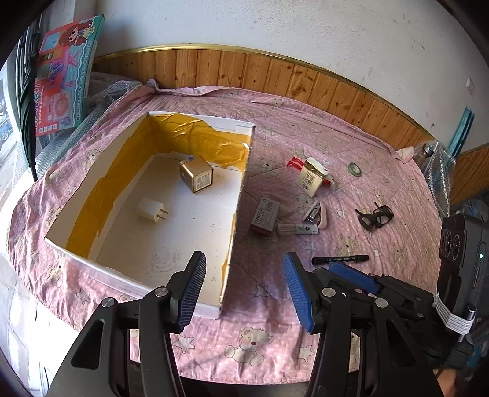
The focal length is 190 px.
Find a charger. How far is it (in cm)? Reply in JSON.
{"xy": [151, 209], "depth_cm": 29.1}
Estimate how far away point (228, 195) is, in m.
0.361
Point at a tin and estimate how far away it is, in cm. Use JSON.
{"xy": [196, 176], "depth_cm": 32.3}
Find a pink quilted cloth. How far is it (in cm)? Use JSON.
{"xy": [306, 122], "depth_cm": 64.7}
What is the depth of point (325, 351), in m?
0.043
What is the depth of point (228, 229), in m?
0.315
